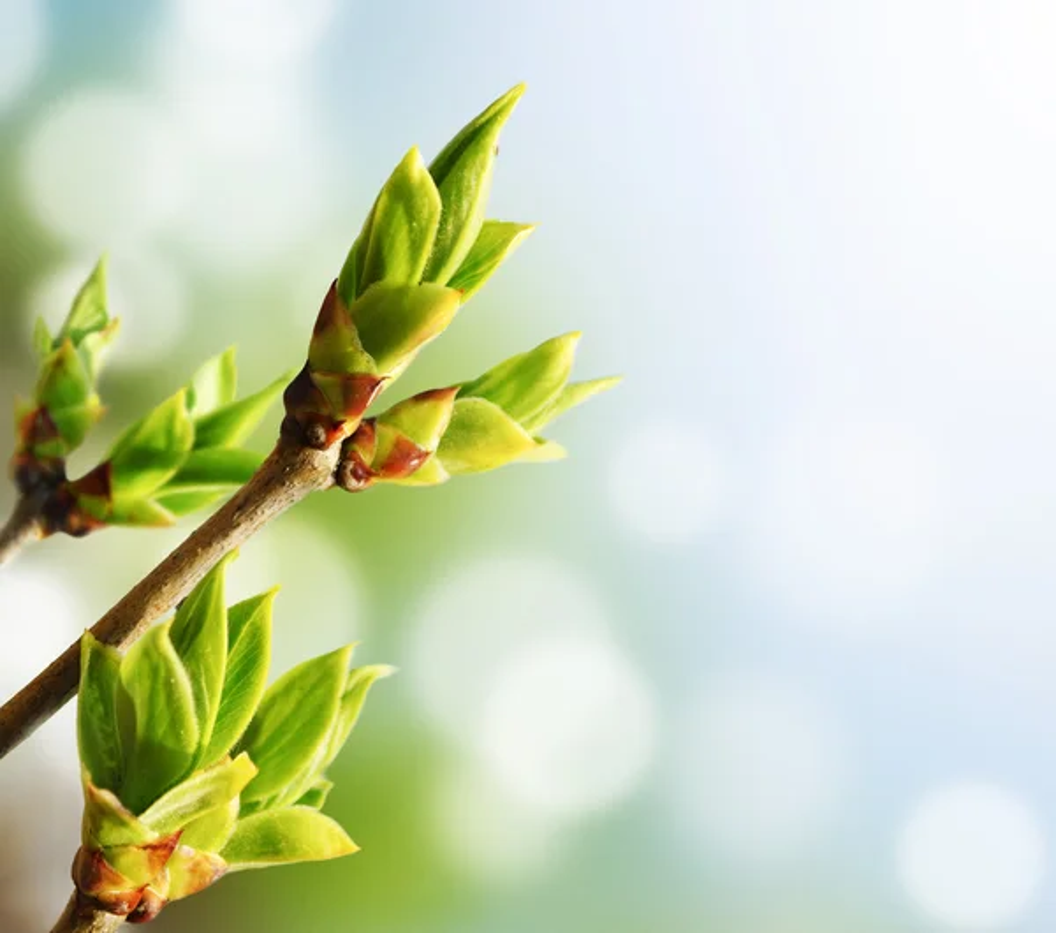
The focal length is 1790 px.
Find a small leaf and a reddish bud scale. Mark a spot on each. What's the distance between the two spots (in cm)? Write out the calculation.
Small leaf: at (205, 646), depth ≈ 11.3 cm
Reddish bud scale: at (124, 888), depth ≈ 11.1 cm
Offset across the image ≈ 1.6 cm
Depth offset = 11.3 − 11.1 = 0.2 cm
Straight-line distance = √(offset across the image² + depth offset²) = √(1.6² + 0.2²) = 1.6 cm
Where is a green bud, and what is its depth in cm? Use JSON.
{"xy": [194, 754], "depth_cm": 11.4}
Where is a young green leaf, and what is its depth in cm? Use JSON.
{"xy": [467, 185], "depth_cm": 11.4}
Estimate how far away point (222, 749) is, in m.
0.12
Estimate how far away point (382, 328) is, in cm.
11.2
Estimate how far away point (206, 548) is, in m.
0.11
